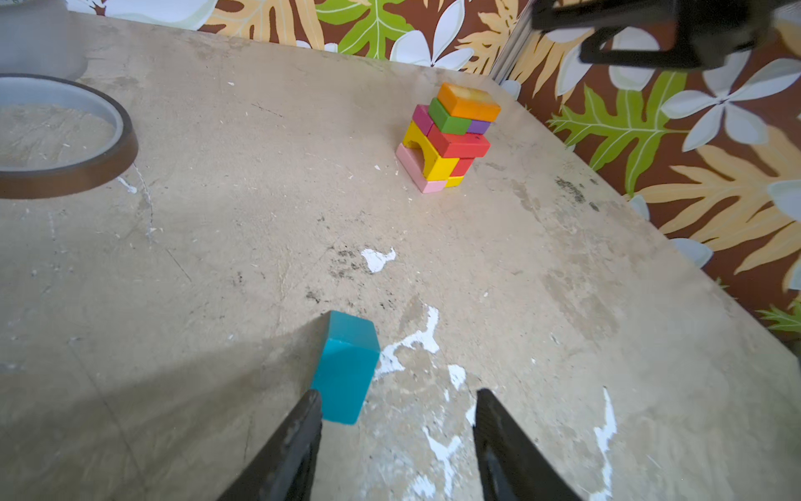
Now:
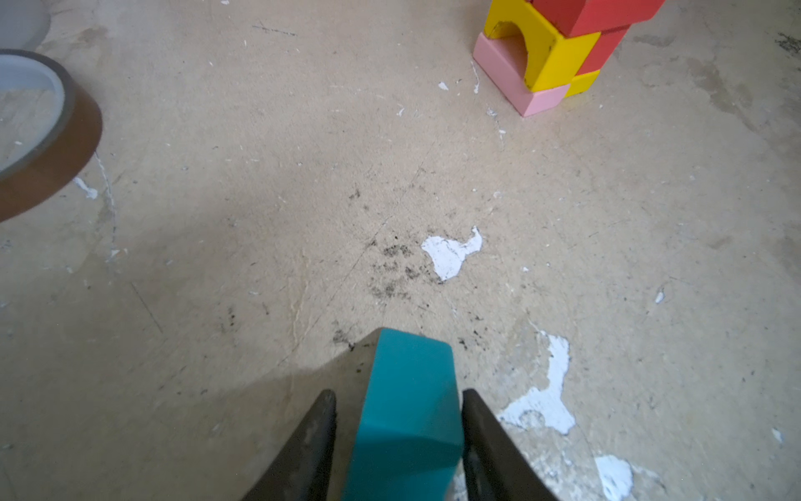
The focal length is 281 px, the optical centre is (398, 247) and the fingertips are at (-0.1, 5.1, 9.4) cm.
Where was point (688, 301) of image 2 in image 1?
[500, 297]
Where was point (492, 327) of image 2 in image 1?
[399, 299]
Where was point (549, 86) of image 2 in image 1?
[435, 179]
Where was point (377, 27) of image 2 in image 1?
[337, 124]
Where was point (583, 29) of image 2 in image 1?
[450, 154]
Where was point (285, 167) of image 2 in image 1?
[275, 195]
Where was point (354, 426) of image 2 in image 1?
[321, 342]
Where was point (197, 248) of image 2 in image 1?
[215, 235]
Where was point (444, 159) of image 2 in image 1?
[376, 208]
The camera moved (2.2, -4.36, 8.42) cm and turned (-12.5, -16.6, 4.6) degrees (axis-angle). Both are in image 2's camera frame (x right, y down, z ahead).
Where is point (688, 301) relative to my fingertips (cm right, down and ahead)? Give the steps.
Match in image 1: (500, 297)
Lens distortion: small
Corrected for the turn = (500, 297) rotated by (12.5, 16.6, -4.6) degrees = (606, 225)
Shift in x = 606 - 688 = -82 px
Pixels from centre = 606 - 398 = 208 px
Depth = (focal length · move right - pixels from centre · move ahead) / shift = (281 · 2.2 - 208 · 8.42) / (-82) = (618.2 - 1751.36) / (-82) = -1133.16 / (-82) = 13.8 cm
Right of the camera ≈ 14.3 cm
Down from the camera ≈ 2.5 cm
Offset = (right, down, depth) - fingertips = (14.3, 2.5, 13.8) - (-0.1, 5.1, 9.4) = (14.4, -2.6, 4.4) cm
Between the fingers? no
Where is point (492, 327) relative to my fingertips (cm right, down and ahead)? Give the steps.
Match in image 1: (399, 299)
Lens distortion: small
Corrected for the turn = (399, 299) rotated by (12.5, 16.6, -4.6) degrees = (484, 234)
Shift in y = 234 - 327 = -93 px
Pixels from centre = 234 - 247 = -13 px
Depth = (focal length · move down - pixels from centre · move ahead) / shift = (281 · (-4.36) - (-13) · 8.42) / (-93) = (-1225.16 - (-109.46)) / (-93) = -1115.7 / (-93) = 12.0 cm
Right of the camera ≈ 4.0 cm
Down from the camera ≈ 3.2 cm
Offset = (right, down, depth) - fingertips = (4.0, 3.2, 12.0) - (-0.1, 5.1, 9.4) = (4.1, -1.9, 2.6) cm
Between the fingers? no
